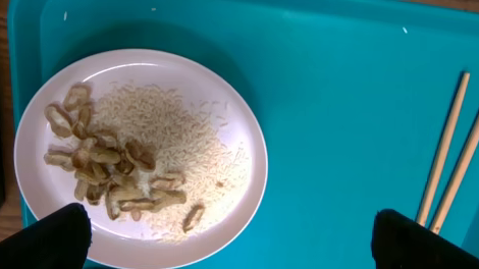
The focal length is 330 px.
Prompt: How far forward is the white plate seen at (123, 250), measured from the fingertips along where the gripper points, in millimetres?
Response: about 126 mm

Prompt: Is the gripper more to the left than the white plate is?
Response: no

